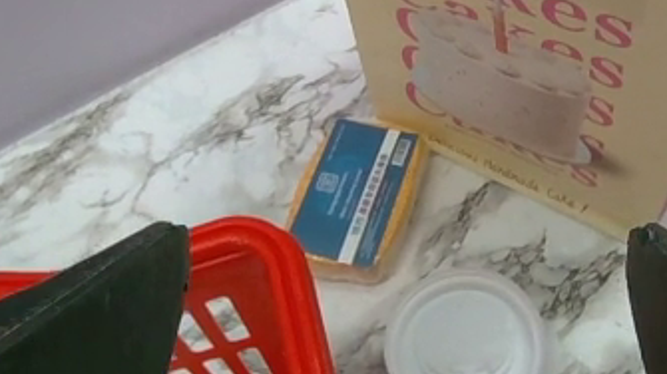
- the round white plastic lid at [464, 345] range from camera: 0.46 metres
- TCP lateral offset to the round white plastic lid at [464, 345]: right: 0.02 metres
